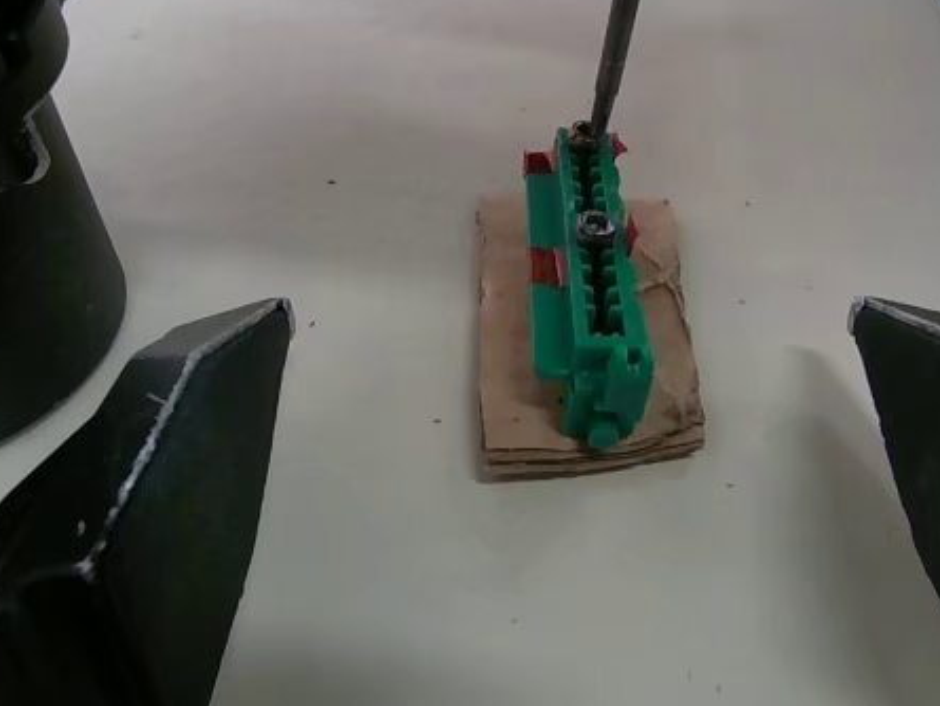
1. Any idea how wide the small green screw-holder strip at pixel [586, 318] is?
13 millimetres
